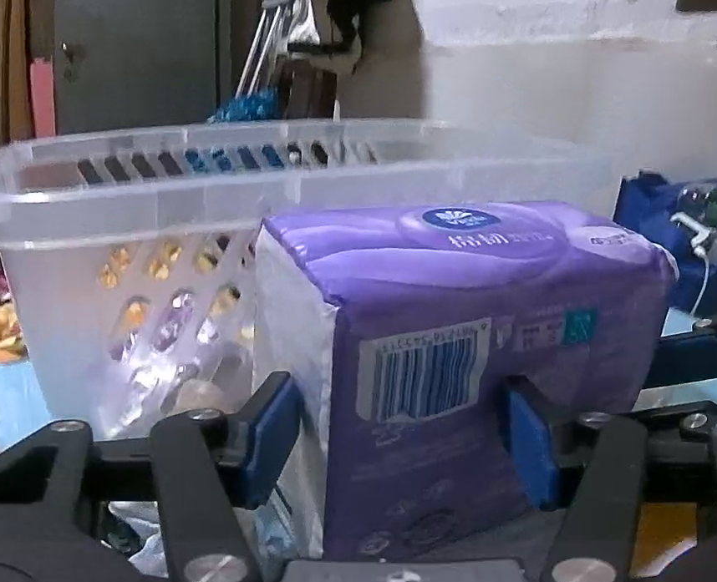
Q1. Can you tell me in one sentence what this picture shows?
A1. A black gripper with blue pads is around a purple pack of tissues in front of a translucent plastic basket, in a room with a grey door and a pale wall behind.

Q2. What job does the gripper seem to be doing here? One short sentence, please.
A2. It seems to be picking up or moving a pack of tissues near a plastic basket.

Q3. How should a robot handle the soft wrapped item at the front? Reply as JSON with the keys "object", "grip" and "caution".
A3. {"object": "purple tissue pack", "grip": "hold it by two opposite sides with gentle, even pressure", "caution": "squeezing too hard could crush the pack or tear its plastic wrapper"}

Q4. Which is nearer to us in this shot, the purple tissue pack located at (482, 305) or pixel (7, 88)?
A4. purple tissue pack located at (482, 305)

